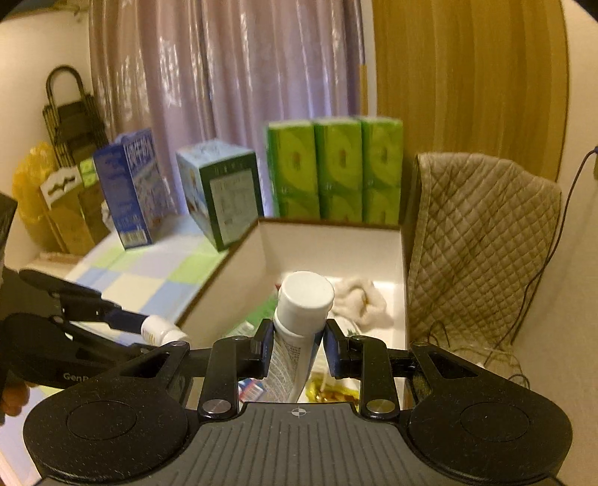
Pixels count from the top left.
Tell me the distance from the viewpoint to the white tube at (297, 337). Report lengths in inches. Answer: The depth is 5.1 in.
From where the camera stands, is the spot at pixel (104, 176) or the spot at pixel (159, 99) closer? Answer: The spot at pixel (104, 176) is nearer.
What's the depth to the spot at pixel (499, 91) (inches)? Answer: It's 16.3 in away.
